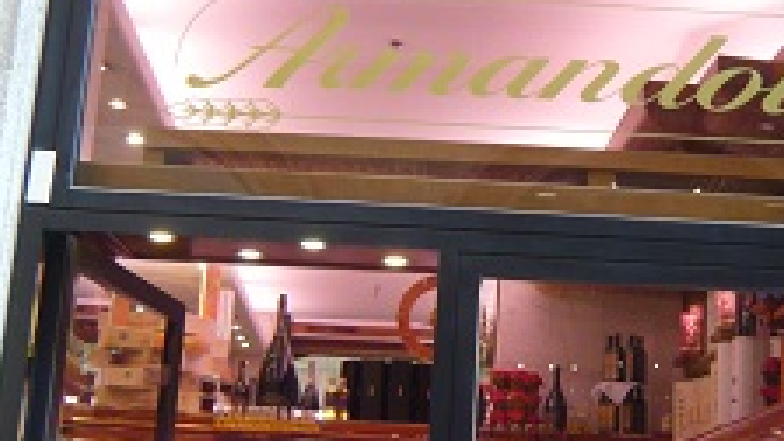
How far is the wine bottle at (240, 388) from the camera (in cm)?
763.2
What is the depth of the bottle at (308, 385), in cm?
762.9
